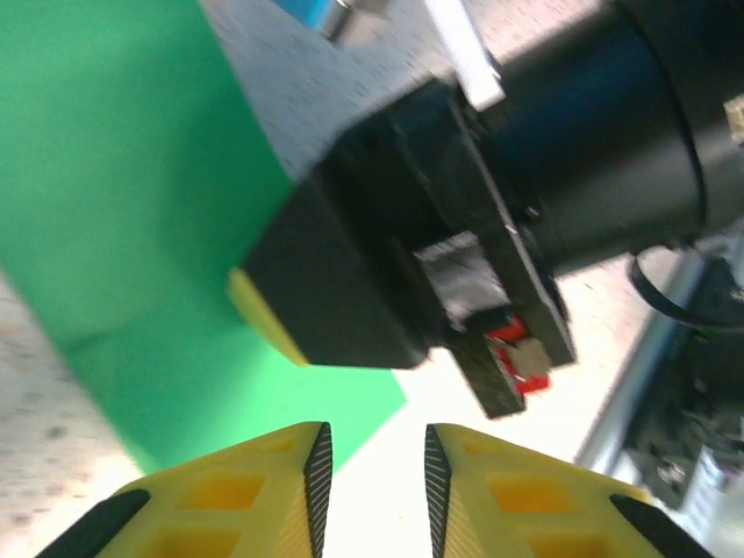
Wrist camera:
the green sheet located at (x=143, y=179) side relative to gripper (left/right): left
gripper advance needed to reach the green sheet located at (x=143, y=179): 8 cm
